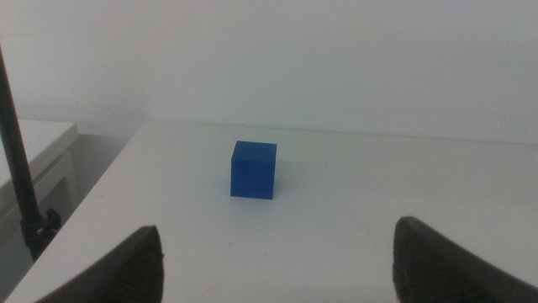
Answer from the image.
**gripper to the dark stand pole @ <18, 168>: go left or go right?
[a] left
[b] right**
a

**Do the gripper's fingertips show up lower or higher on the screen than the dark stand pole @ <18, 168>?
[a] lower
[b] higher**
a

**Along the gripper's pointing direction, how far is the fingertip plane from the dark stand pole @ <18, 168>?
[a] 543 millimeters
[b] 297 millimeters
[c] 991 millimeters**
b

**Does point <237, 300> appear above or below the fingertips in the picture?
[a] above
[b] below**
b

